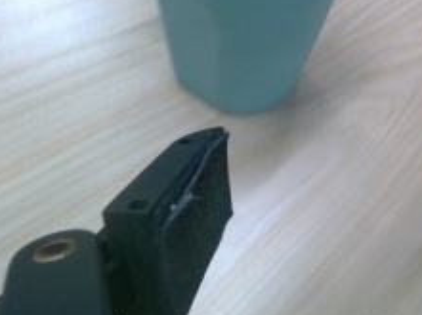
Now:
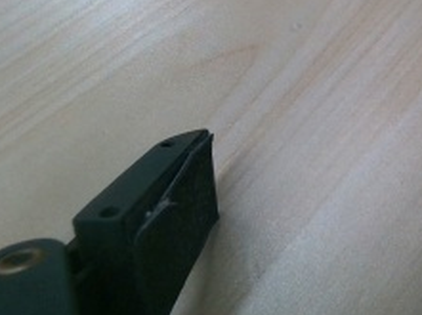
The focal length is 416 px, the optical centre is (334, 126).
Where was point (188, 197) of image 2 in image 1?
on the gripper
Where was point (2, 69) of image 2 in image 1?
out of view
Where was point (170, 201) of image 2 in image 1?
on the gripper
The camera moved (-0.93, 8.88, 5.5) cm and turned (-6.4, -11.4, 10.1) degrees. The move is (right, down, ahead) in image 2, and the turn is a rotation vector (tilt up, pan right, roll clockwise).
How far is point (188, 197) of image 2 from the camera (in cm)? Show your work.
Match in image 1: it moves with the camera, so can't triangulate
Depth by eye ~ 7.8 cm
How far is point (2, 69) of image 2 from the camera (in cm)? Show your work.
Match in image 1: out of view, so can't triangulate
Depth by eye ~ 12.6 cm
